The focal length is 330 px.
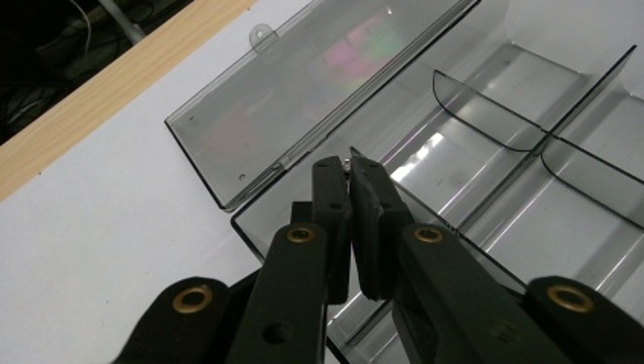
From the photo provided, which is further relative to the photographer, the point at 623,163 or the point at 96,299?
the point at 96,299

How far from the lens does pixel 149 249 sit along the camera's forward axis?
18.5 cm

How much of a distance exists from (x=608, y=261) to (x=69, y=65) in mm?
1698

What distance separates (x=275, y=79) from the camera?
0.733 ft

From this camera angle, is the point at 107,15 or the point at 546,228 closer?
the point at 546,228

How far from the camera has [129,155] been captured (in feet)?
0.728

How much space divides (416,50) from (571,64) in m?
0.097

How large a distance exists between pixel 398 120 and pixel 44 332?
22.5cm

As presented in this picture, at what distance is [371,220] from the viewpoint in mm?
84

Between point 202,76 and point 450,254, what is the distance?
228mm

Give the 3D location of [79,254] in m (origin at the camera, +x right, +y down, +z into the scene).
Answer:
(-0.143, 0.043, 0.194)

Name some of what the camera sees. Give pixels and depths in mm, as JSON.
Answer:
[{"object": "organizer box", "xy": [488, 152], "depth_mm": 165}]

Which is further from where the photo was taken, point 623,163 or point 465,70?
point 465,70

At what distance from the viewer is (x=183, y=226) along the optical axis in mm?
187

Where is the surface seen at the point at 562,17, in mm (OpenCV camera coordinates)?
(138, -94, 186)

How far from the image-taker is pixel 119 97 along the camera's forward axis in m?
0.283

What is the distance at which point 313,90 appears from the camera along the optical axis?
0.211 meters

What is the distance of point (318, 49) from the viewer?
0.228 m
